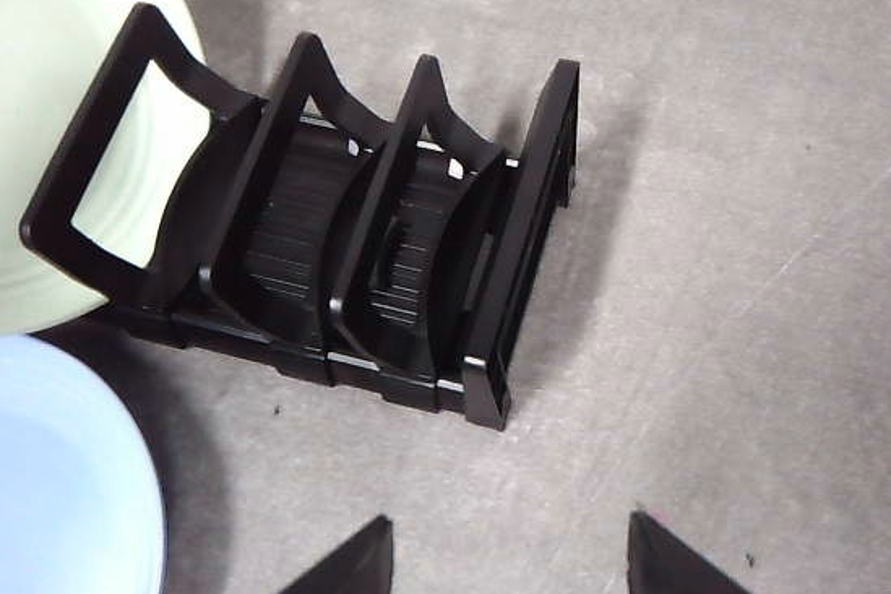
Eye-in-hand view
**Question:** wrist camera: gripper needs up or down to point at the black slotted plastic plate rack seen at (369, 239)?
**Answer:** Shift up, then it points at the black slotted plastic plate rack.

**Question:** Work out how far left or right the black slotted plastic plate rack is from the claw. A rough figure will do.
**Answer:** 46 mm to the left to line up with the black slotted plastic plate rack.

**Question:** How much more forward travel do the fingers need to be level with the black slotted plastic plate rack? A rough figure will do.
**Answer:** Close to 135 mm.

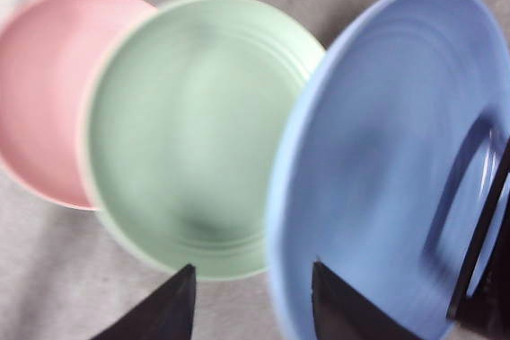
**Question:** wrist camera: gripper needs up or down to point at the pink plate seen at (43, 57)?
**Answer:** Shift up, then it points at the pink plate seen at (43, 57).

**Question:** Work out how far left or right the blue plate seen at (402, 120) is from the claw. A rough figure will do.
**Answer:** 79 mm to the right to line up with the blue plate seen at (402, 120).

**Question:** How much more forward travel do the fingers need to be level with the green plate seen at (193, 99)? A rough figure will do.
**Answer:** Close to 202 mm.

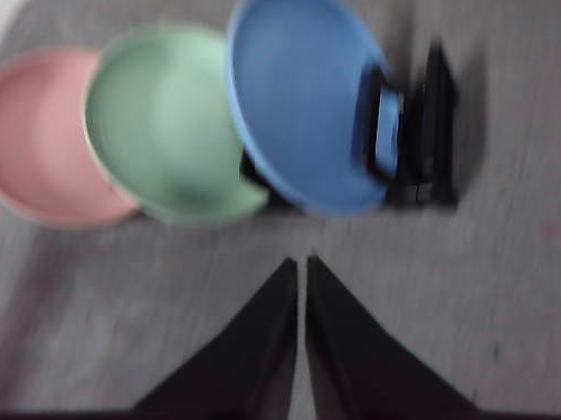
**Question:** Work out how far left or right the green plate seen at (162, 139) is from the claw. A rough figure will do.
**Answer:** 130 mm to the left to line up with the green plate seen at (162, 139).

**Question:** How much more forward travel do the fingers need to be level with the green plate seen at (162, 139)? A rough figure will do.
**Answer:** Close to 345 mm.

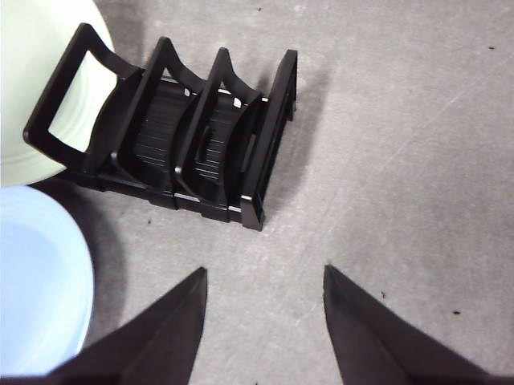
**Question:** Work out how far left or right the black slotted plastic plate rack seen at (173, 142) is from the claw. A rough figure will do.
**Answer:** 74 mm to the left to line up with the black slotted plastic plate rack.

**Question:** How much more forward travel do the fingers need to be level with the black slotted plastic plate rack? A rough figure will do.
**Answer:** Close to 187 mm.

